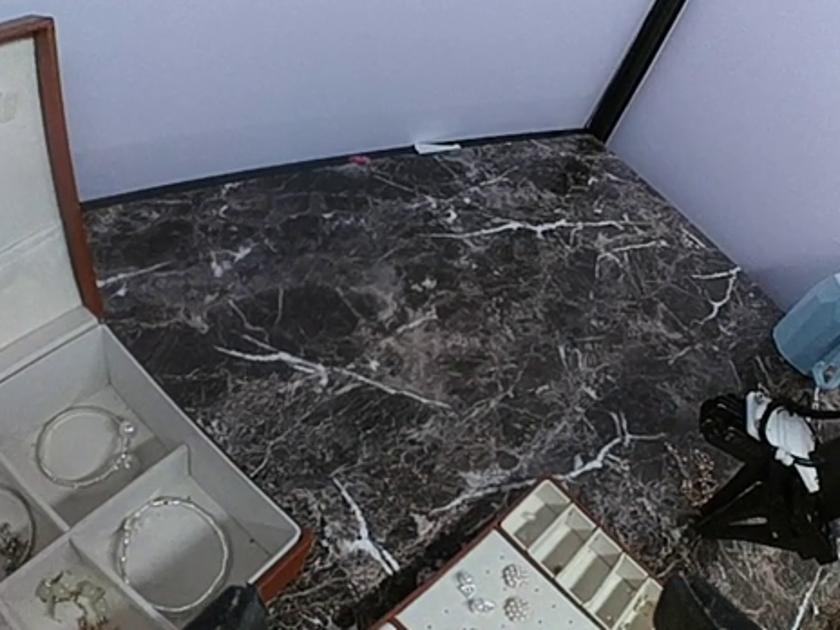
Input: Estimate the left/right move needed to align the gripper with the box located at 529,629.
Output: right 4.1 cm
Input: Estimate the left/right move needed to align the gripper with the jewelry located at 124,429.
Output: left 19.4 cm
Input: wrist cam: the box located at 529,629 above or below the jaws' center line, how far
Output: down 21.7 cm
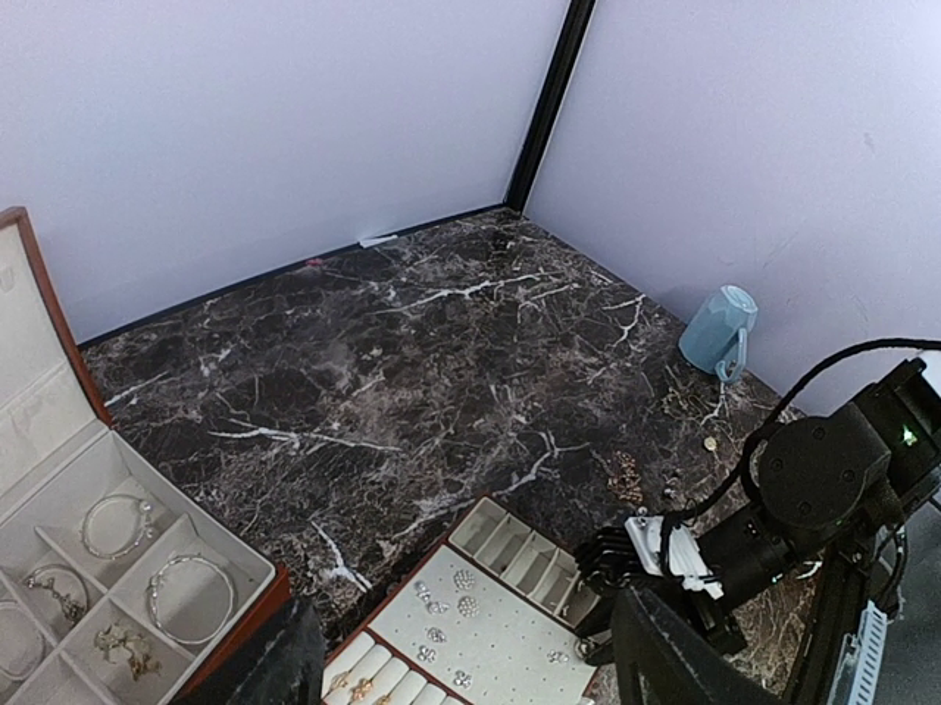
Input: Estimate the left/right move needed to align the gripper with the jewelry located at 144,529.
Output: left 23.6 cm
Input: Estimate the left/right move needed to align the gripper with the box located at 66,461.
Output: left 27.7 cm
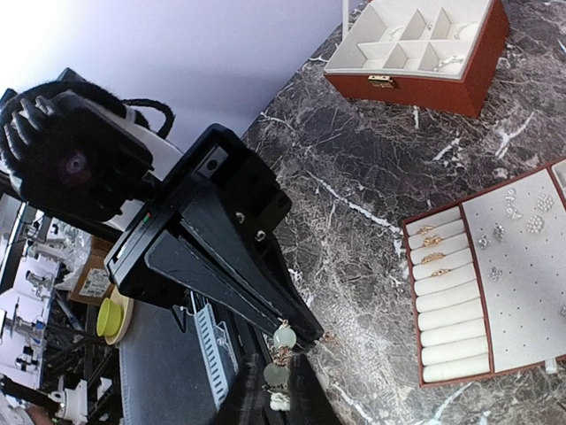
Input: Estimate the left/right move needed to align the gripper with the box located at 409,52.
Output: right 18.9 cm
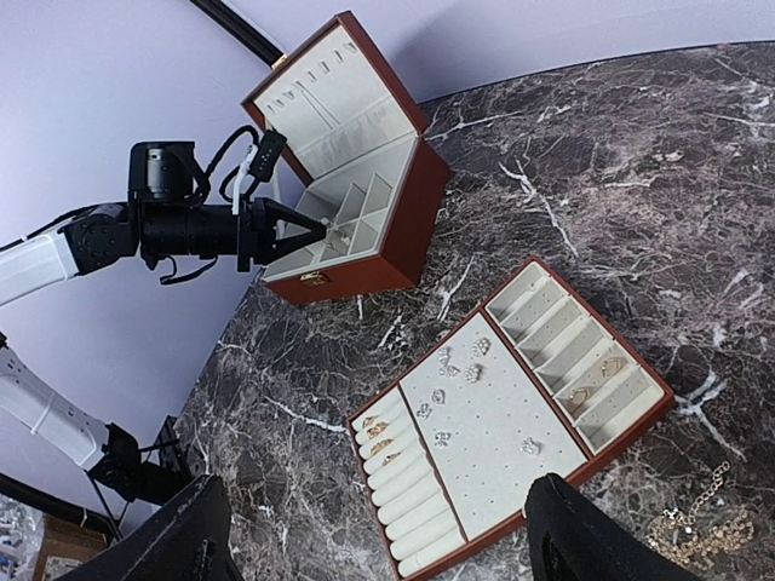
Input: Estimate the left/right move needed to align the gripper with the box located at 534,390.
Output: right 10.1 cm
